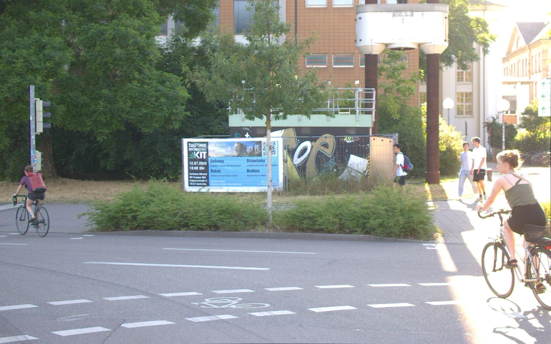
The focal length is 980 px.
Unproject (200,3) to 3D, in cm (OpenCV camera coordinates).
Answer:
(-292, -659, 3945)

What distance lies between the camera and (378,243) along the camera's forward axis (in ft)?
66.4

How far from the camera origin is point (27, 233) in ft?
74.9

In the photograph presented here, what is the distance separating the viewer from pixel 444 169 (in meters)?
38.3

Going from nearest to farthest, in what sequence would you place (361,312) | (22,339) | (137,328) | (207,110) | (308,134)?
(22,339) → (137,328) → (361,312) → (308,134) → (207,110)

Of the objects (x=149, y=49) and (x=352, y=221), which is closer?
(x=352, y=221)

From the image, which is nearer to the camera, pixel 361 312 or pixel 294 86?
pixel 361 312

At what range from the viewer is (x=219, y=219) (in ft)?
72.4

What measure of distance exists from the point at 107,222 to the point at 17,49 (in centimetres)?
1184

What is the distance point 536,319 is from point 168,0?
108ft

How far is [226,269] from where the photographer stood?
589 inches

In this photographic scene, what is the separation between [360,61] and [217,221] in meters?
38.9

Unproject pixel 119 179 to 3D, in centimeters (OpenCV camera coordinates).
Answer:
(-669, 48, 4263)

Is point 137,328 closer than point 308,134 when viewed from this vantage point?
Yes

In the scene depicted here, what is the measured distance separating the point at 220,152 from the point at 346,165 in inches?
162

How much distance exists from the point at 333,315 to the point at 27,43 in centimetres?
2454

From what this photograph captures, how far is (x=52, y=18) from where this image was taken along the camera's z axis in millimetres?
33469

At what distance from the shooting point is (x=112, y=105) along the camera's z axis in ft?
110

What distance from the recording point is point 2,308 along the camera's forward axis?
10820 mm

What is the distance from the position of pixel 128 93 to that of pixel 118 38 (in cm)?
195

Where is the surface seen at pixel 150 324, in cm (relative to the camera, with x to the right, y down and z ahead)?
(-122, 154, 973)

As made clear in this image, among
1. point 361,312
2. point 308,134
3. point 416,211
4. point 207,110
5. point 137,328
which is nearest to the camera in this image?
point 137,328

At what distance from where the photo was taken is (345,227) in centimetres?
2131
